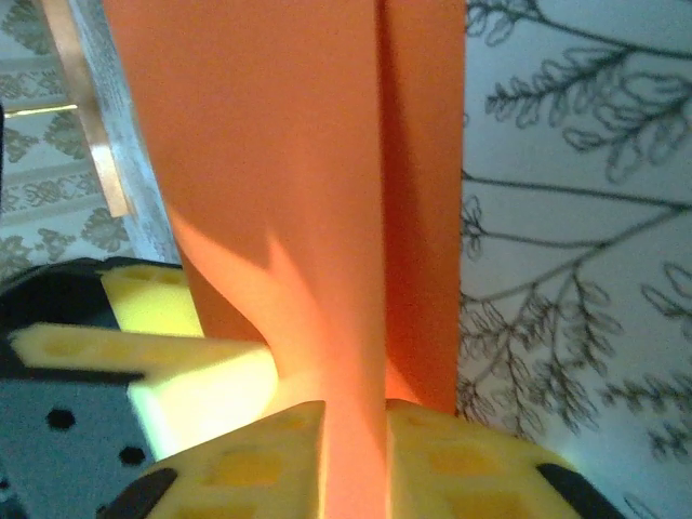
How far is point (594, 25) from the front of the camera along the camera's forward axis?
0.043 metres

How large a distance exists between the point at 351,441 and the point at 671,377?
7.9 cm

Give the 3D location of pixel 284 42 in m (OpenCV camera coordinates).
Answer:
(-0.012, -0.041, 0.079)

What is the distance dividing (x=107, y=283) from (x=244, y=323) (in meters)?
0.060

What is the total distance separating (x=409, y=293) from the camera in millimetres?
82

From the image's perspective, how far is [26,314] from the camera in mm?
133

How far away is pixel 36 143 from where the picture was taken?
0.580 meters

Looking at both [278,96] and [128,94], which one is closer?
[278,96]

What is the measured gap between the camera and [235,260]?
0.117 m

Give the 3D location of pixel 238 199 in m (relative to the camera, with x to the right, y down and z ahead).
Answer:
(-0.028, -0.015, 0.107)

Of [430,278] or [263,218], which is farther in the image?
[263,218]

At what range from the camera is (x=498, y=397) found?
0.237 feet

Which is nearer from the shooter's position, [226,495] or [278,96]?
[226,495]

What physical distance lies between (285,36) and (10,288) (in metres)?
0.119

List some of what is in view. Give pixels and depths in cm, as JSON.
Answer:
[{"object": "paper", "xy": [292, 162], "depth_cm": 8.9}]

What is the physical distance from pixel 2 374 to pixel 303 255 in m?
0.069

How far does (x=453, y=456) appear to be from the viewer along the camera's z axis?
0.071 m

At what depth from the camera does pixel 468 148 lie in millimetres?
61
